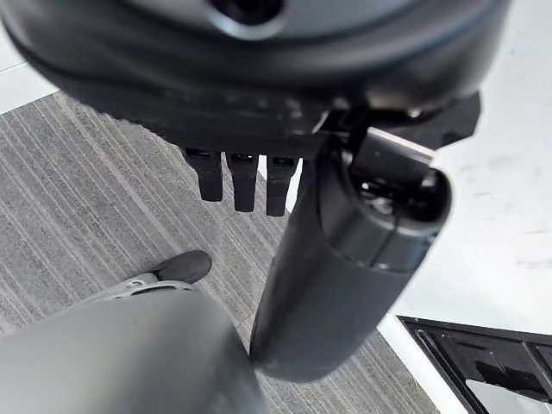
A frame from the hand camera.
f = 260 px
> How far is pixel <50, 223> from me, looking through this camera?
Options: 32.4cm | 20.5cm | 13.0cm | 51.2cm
51.2cm
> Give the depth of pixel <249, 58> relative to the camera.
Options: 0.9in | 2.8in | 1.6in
1.6in
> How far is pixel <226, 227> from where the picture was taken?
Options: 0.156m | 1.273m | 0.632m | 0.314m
0.632m
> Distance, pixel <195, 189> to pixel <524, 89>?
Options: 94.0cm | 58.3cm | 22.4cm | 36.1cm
58.3cm
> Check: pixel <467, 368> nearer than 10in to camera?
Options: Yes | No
No
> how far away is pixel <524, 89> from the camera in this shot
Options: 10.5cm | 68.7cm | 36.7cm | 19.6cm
19.6cm
